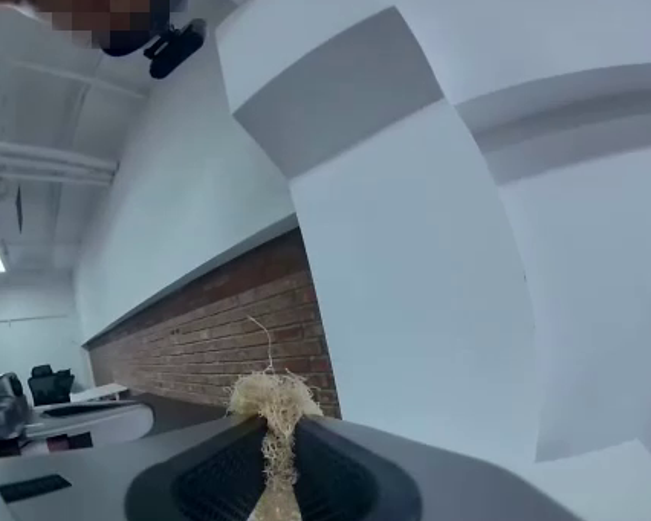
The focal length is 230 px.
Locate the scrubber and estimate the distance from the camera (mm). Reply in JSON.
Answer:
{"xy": [274, 404], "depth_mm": 90}

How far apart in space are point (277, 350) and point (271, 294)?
8.29 inches

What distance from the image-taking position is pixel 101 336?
1.921 metres

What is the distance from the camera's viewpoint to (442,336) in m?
0.390

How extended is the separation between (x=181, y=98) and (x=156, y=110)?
1.173 feet

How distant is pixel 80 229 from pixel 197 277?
310.9 centimetres

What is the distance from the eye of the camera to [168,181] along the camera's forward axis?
0.974 meters

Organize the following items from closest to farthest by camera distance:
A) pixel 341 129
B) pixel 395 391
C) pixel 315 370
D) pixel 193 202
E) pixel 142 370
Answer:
pixel 395 391 < pixel 341 129 < pixel 315 370 < pixel 193 202 < pixel 142 370

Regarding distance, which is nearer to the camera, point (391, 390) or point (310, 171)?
point (391, 390)

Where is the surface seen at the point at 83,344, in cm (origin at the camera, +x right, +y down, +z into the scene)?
(-375.7, 119.2, 224.0)

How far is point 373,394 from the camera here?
43.5 centimetres

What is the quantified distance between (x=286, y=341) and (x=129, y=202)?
147.7 cm

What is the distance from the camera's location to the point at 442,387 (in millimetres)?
377

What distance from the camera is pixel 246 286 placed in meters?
0.867

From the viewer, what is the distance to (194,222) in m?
0.835

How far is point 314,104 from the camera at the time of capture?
448 millimetres

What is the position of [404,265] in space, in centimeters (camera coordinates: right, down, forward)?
(14.8, 0.7, 43.6)

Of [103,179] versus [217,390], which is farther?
[103,179]
